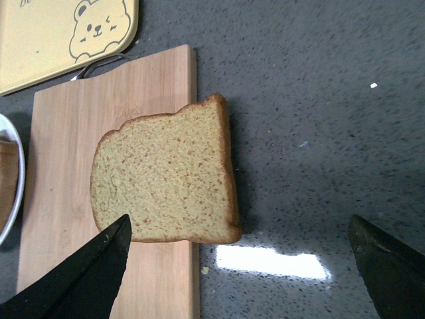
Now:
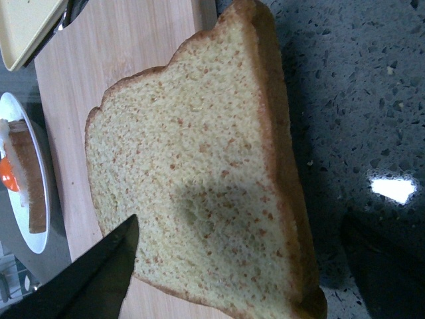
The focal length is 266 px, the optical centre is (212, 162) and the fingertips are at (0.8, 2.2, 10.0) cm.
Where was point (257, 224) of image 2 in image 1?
[213, 187]
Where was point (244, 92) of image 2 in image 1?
[214, 128]
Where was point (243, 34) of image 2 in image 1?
[216, 106]
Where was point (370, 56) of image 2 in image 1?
[263, 125]
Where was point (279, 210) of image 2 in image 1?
[225, 178]
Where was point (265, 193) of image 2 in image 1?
[219, 172]
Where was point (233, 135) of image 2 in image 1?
[207, 146]
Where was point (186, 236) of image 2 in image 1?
[172, 200]
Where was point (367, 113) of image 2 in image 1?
[261, 147]
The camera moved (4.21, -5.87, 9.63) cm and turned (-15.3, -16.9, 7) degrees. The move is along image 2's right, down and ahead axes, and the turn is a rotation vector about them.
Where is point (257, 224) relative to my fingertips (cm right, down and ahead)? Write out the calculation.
In image 1: (213, 187)
Lens distortion: small
Corrected for the turn = (213, 187) rotated by (15.3, 16.9, -7) degrees = (293, 109)
Parallax in y = 109 - 224 = -115 px
Pixels from centre = 109 - 162 = -53 px
Depth = (focal length × move down - pixels from centre × move ahead) / parallax = (266 × (-5.87) - (-53) × 9.63) / (-115) = (-1561.42 - (-510.39)) / (-115) = -1051.03 / (-115) = 9.1 cm
Right of the camera = (x - centre x) × depth / focal length = (257 - 212) × 9.1 / 266 = 1.5 cm
Down from the camera = (y - centre y) × depth / focal length = (224 - 162) × 9.1 / 266 = 2.1 cm
Offset = (right, down, depth) - fingertips = (1.5, 2.1, 9.1) - (0.8, 2.2, 10.0) = (0.7, -0.1, -0.9) cm
Between the fingers? yes
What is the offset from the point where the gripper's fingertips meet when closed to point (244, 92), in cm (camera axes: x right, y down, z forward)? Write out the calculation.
In image 1: (214, 128)
Lens distortion: small
Corrected for the turn = (214, 128) rotated by (15.3, 16.9, -7) degrees = (289, 42)
Parallax in y = 42 - 92 = -50 px
Pixels from centre = 42 - 162 = -120 px
Depth = (focal length × move down - pixels from centre × move ahead) / parallax = (266 × (-5.87) - (-120) × 9.63) / (-50) = (-1561.42 - (-1155.6)) / (-50) = -405.82 / (-50) = 8.1 cm
Right of the camera = (x - centre x) × depth / focal length = (244 - 212) × 8.1 / 266 = 1.0 cm
Down from the camera = (y - centre y) × depth / focal length = (92 - 162) × 8.1 / 266 = -2.1 cm
Offset = (right, down, depth) - fingertips = (1.0, -2.1, 8.1) - (0.8, 2.2, 10.0) = (0.2, -4.3, -1.9) cm
Between the fingers? no
